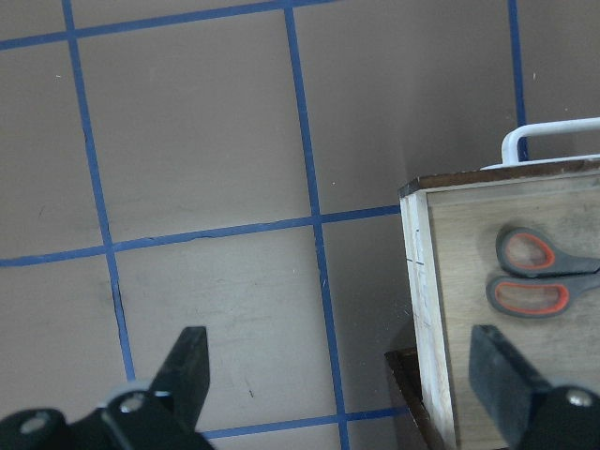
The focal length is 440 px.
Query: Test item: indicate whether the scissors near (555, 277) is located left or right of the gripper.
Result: right
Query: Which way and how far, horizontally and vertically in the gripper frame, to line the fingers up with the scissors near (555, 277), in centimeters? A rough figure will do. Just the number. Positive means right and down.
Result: (20, 5)
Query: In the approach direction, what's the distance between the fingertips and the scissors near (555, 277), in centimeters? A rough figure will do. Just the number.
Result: 23
